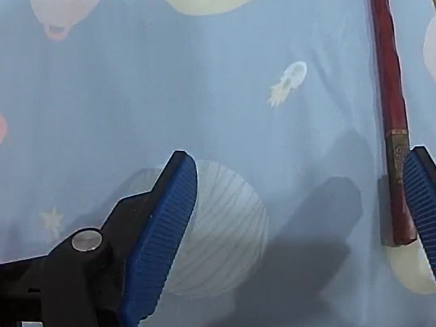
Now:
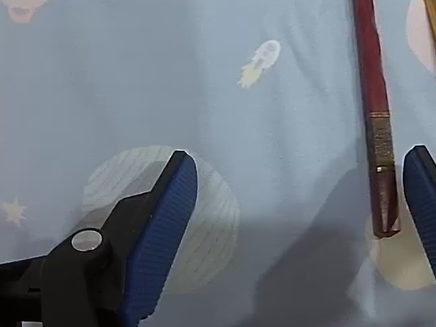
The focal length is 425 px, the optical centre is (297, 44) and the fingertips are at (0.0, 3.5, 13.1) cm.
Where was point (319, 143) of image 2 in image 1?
[342, 160]
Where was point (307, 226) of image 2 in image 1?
[329, 237]
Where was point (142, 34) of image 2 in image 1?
[175, 54]
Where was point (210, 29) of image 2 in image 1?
[240, 51]
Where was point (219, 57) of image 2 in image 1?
[248, 77]
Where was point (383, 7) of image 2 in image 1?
[402, 30]
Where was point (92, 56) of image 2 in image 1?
[127, 75]
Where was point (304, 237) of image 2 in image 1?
[325, 248]
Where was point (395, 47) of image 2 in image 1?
[413, 69]
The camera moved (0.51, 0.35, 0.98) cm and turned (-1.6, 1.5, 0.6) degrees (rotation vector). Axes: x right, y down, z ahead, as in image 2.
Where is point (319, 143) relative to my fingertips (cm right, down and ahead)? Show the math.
Match in image 1: (342, 160)
Lens distortion: small
Corrected for the turn = (342, 160) rotated by (1.6, -1.5, -0.6) degrees = (332, 147)
Parallax in x = 332 − 319 = 13 px
Pixels from centre = 332 − 297 = 35 px
Depth = (focal length × move right − pixels from centre × move ahead) ÷ parallax = (425 × 0.51 − 35 × 0.98) ÷ 13 = (216.75 − 34.3) ÷ 13 = 182.45 ÷ 13 = 14.0 cm
Right of the camera = (x − centre x) × depth ÷ focal length = (319 − 297) × 14.0 ÷ 425 = 0.7 cm
Down from the camera = (y − centre y) × depth ÷ focal length = (143 − 44) × 14.0 ÷ 425 = 3.3 cm
Offset = (right, down, depth) − fingertips = (0.7, 3.3, 14.0) − (0.0, 3.5, 13.1) = (0.7, -0.2, 0.9) cm
Would closing now pinch that exact spot? maybe
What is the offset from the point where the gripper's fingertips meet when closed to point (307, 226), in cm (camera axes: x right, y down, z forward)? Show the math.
Match in image 1: (329, 237)
Lens distortion: too large to triangulate
Estimated depth ≈ 12.0 cm
Right of the camera ≈ 0.3 cm
Down from the camera ≈ 5.5 cm
Offset = (right, down, depth) − fingertips = (0.3, 5.5, 12.0) − (0.0, 3.5, 13.1) = (0.3, 2.0, -1.1) cm
Would closing now pinch that exact spot? maybe
